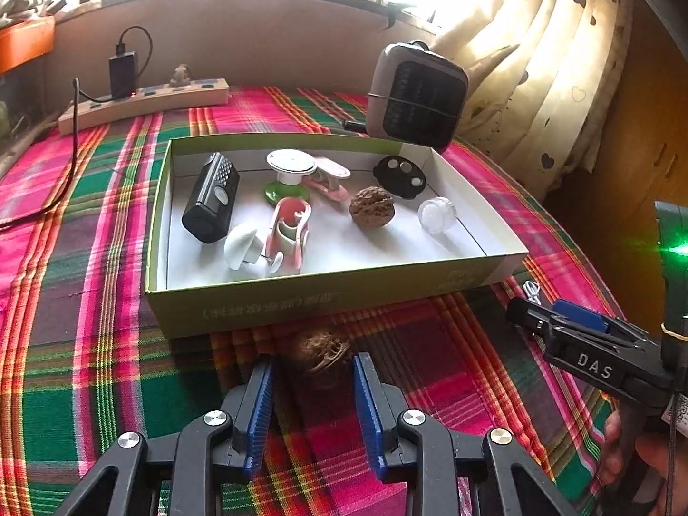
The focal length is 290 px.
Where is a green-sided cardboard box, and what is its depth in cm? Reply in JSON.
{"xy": [459, 263], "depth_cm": 14.6}
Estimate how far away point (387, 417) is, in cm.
7.9
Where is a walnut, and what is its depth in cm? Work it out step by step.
Pixel: (372, 207)
Endpoints: (368, 187), (374, 227)
Apparent size = √((374 - 368)² + (227 - 187)²) = 40 px
True size ≈ 2.7 cm
Distance from the camera = focal length · true size / apparent size = 290 · 2.7 / 40 = 19.6 cm
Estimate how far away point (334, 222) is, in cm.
19.9
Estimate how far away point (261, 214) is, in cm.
19.1
